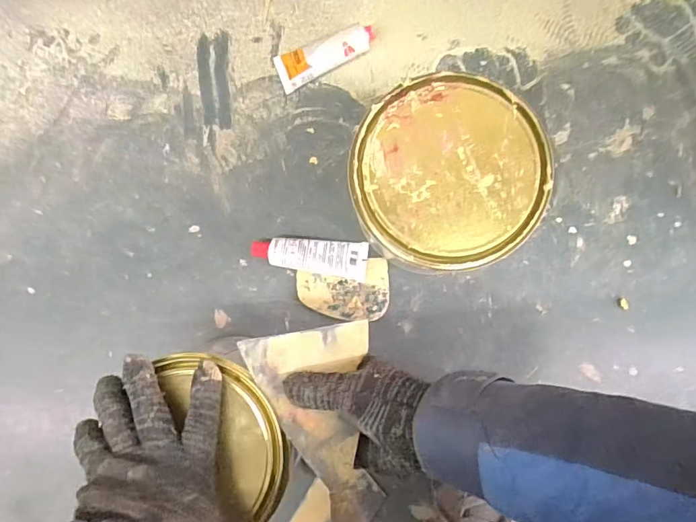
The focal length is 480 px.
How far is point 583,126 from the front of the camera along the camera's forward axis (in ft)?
1.695

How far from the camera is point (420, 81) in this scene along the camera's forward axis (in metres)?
0.389

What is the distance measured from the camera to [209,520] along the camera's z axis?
33.8cm

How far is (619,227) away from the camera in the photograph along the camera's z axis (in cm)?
50.9

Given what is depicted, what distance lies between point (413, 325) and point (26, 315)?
1.433ft

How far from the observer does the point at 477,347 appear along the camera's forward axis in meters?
0.509

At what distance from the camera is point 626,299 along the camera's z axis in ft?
1.647

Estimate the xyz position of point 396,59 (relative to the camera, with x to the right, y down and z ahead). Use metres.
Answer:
(0.054, -0.224, 0.527)

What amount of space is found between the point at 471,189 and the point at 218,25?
14.25 inches

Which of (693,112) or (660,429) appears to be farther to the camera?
(693,112)

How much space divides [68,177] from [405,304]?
0.408 m

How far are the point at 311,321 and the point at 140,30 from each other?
0.385 m

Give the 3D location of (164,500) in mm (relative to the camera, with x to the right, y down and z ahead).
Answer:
(-123, 160, 318)

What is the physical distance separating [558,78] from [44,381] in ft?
2.182

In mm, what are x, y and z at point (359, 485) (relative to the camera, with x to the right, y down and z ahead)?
(12, 237, 503)

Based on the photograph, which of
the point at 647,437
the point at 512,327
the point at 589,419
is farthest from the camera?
the point at 512,327

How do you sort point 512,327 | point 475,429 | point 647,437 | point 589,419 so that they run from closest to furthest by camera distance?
1. point 647,437
2. point 589,419
3. point 475,429
4. point 512,327

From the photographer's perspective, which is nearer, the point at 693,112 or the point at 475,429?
the point at 475,429

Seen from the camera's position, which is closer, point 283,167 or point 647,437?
point 647,437

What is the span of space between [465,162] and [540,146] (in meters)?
0.061

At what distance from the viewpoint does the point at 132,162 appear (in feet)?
1.771

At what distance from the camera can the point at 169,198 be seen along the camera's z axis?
0.536m

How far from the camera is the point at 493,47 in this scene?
0.523m
